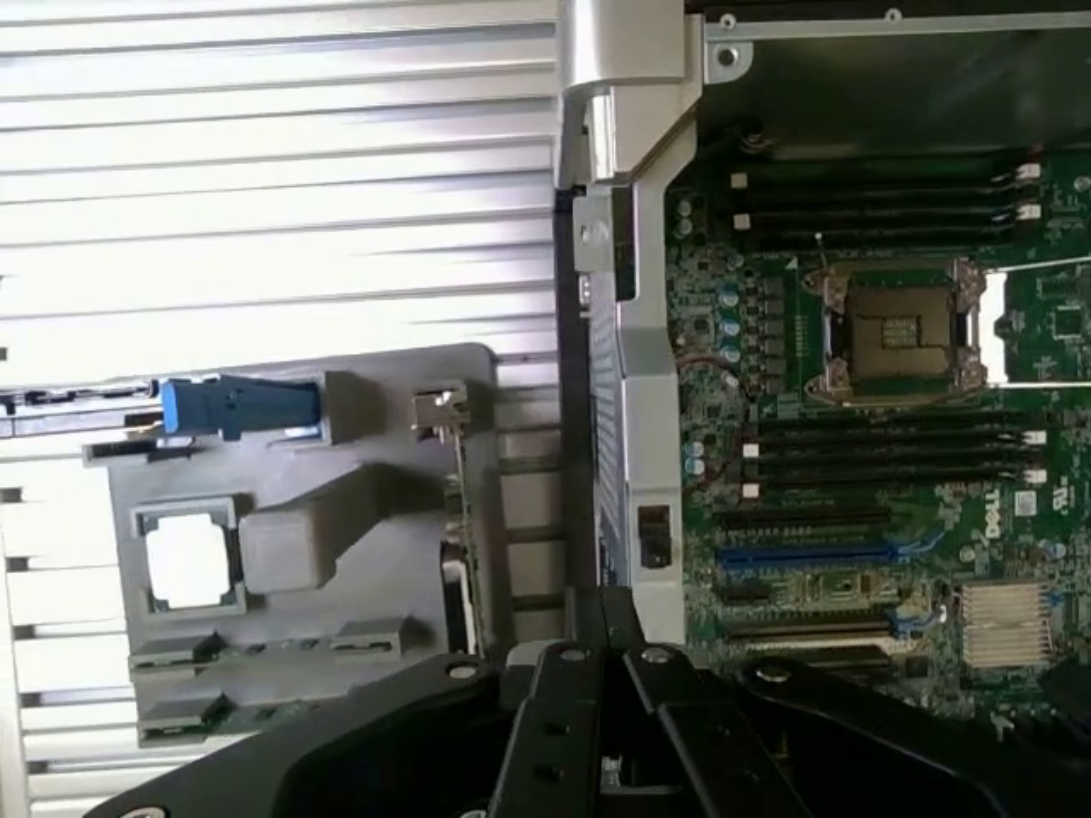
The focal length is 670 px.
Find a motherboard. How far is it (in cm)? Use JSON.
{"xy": [776, 365], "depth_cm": 35.2}
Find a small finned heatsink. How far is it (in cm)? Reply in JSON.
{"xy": [1004, 622], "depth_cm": 35.9}
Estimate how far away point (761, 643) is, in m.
0.364
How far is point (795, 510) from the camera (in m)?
0.361
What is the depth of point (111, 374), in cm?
36.9
